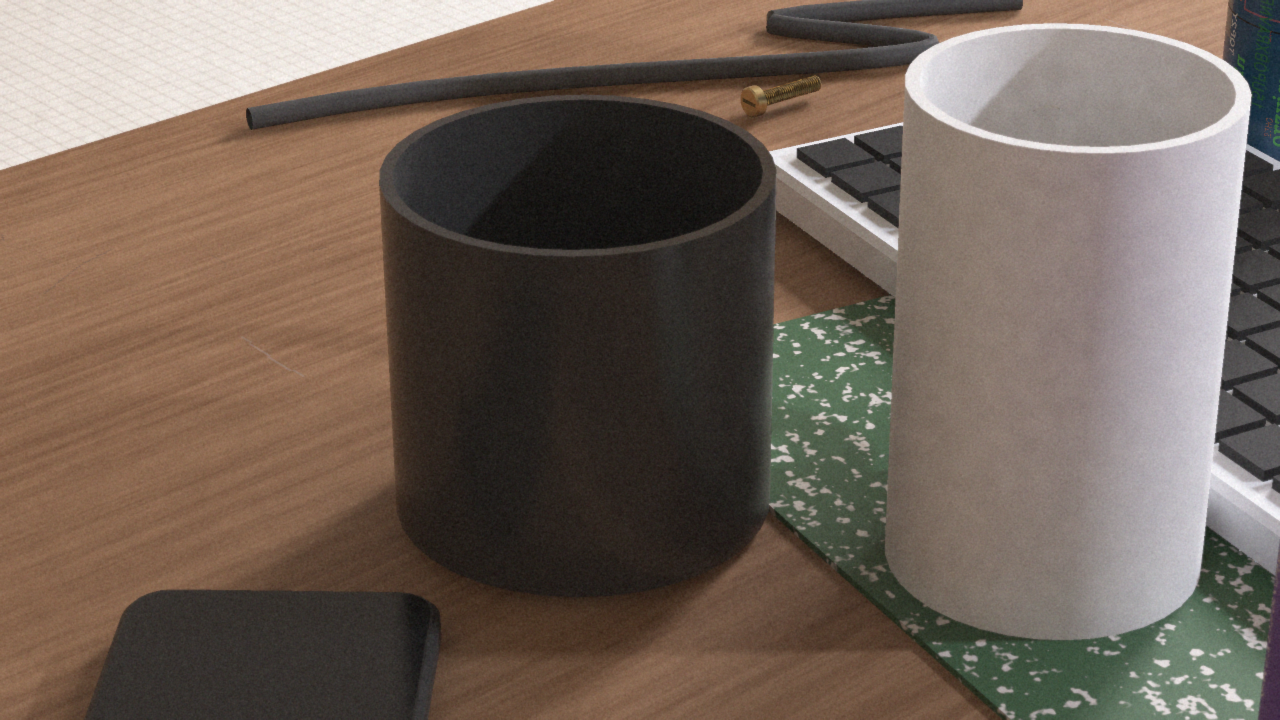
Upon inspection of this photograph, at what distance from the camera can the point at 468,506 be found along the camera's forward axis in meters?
0.599

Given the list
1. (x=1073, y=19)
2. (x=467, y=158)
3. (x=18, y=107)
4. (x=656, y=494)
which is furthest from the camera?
(x=18, y=107)

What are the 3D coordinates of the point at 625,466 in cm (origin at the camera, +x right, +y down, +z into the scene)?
(-0.3, 2.3, 58.7)

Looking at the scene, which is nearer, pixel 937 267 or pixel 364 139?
pixel 937 267

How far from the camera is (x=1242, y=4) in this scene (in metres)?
0.778

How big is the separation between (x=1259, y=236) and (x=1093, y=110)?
0.463 feet

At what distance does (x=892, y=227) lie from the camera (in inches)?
28.97

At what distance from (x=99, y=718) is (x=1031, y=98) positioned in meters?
0.238

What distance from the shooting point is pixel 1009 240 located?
54.5 centimetres

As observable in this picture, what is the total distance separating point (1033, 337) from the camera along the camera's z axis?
553mm

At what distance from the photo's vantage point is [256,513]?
0.636 m

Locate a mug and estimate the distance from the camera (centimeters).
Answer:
(1060, 324), 55.0 centimeters

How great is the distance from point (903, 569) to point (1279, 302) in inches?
5.80

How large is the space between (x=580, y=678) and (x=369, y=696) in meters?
0.047

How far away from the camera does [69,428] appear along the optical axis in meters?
0.673

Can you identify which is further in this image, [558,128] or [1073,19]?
[1073,19]

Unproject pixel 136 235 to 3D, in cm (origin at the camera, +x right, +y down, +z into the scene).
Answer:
(-14.2, -3.5, 77.1)

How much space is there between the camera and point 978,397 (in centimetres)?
56.5
